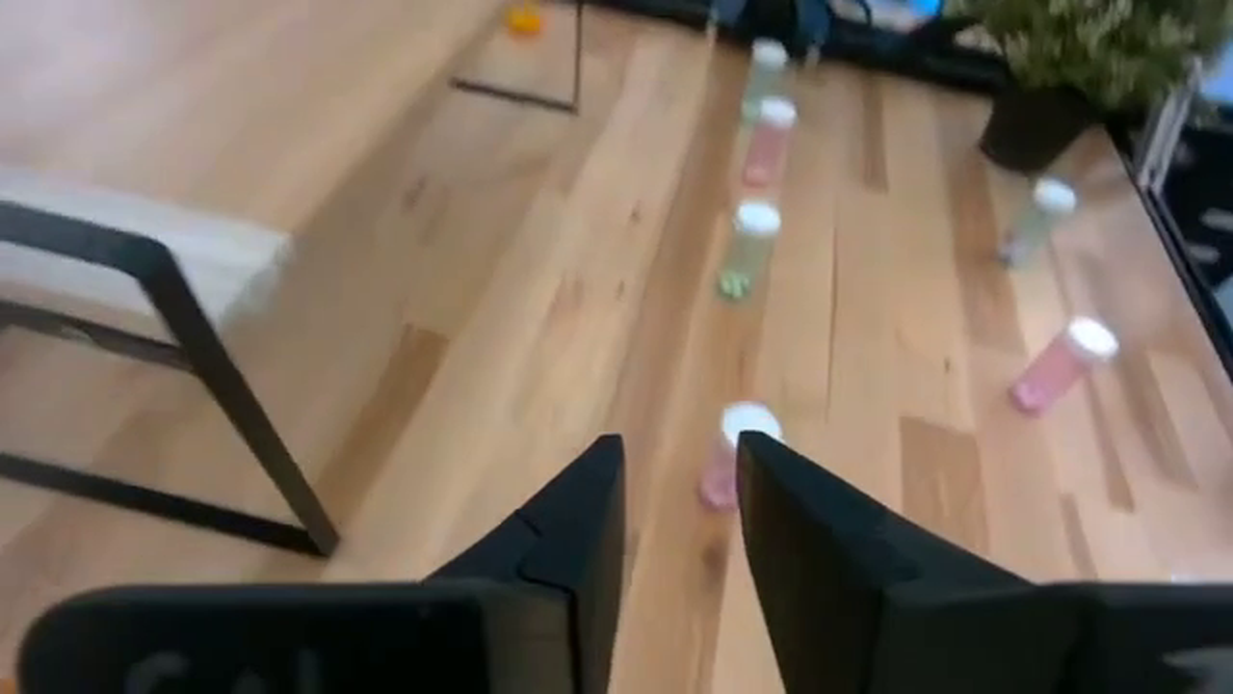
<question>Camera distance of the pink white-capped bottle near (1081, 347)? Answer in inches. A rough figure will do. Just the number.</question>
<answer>13</answer>
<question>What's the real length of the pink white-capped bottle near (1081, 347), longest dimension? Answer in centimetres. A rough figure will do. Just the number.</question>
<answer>7</answer>
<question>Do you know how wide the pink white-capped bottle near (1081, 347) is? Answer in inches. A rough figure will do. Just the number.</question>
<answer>1</answer>
